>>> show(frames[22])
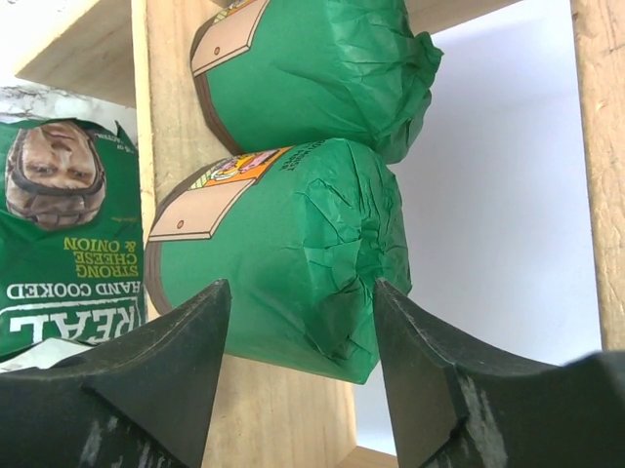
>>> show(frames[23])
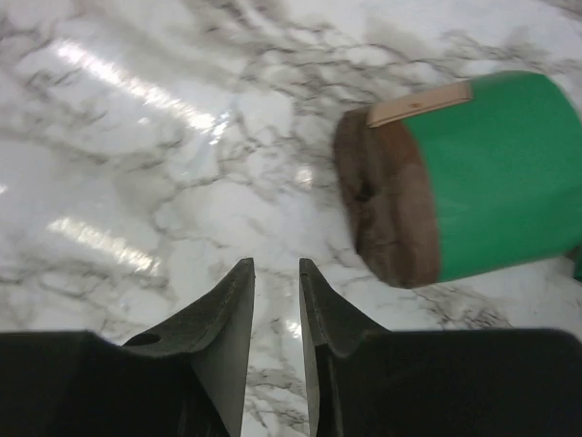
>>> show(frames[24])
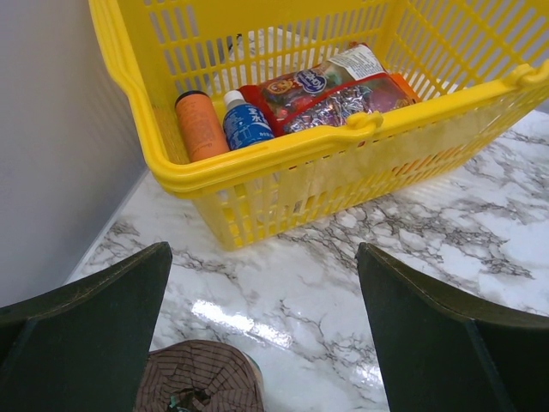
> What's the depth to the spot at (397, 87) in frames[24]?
0.481 m
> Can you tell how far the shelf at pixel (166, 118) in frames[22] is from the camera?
0.227 m
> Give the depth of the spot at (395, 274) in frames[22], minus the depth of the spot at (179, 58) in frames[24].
-0.266 m
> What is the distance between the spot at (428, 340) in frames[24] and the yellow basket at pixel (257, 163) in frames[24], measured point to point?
0.160 m
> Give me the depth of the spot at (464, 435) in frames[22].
0.060 m
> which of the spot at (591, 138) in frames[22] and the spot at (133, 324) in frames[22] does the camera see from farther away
The spot at (133, 324) in frames[22]
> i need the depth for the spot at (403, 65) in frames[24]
0.555 m
